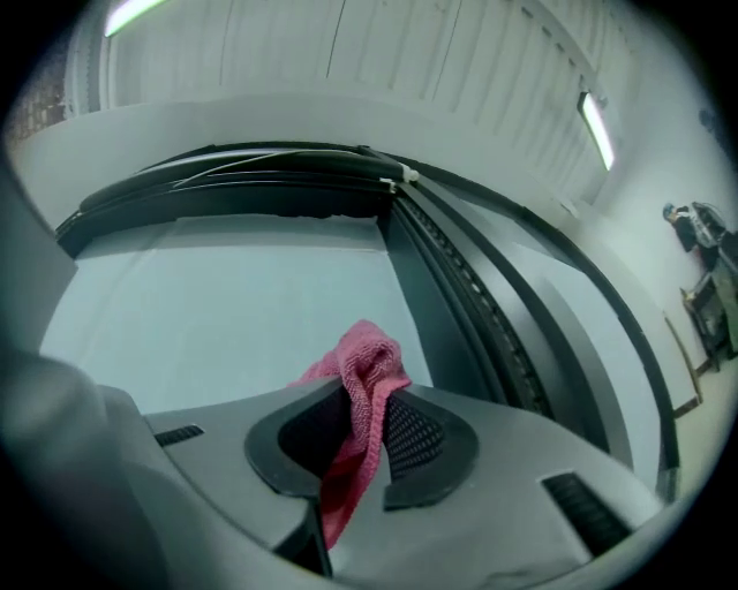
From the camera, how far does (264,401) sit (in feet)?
0.206

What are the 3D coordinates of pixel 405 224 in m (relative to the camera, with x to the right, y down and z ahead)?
(0.048, -0.087, 0.207)

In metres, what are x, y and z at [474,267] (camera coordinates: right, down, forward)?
(0.080, -0.019, 0.118)

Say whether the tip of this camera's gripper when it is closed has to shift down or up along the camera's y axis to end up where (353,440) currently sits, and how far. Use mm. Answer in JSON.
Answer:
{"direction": "down", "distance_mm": 39}

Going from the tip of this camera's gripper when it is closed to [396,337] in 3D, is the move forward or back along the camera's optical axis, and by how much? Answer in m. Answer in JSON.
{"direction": "forward", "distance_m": 0.057}

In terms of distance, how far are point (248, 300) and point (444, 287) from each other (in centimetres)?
18.6

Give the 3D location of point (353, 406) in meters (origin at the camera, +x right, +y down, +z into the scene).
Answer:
(-0.008, 0.066, 0.091)

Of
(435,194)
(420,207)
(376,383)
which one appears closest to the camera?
(376,383)

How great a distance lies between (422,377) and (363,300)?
0.319ft

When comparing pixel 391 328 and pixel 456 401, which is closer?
pixel 456 401

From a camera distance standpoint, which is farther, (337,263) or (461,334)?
(337,263)

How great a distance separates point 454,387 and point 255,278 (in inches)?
8.69

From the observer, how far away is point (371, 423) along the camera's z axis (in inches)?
3.51

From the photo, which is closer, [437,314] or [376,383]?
[376,383]

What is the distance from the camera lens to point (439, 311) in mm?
140

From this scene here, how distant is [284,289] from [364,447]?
15.9 cm

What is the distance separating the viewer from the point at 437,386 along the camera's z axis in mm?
132

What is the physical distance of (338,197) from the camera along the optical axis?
26.9 cm

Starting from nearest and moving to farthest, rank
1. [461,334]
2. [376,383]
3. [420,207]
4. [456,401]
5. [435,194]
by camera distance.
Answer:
[456,401] < [376,383] < [461,334] < [420,207] < [435,194]

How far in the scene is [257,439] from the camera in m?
0.040

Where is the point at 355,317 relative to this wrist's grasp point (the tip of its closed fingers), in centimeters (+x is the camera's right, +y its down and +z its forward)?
(-0.4, -2.9, 6.5)

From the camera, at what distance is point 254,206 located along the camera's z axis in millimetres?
254

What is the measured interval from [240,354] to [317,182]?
0.249 metres

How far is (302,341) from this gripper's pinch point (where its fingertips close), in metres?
0.062

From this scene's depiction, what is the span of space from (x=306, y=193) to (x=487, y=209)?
1406 millimetres

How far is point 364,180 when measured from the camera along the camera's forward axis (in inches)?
9.57

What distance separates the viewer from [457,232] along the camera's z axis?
0.150 m
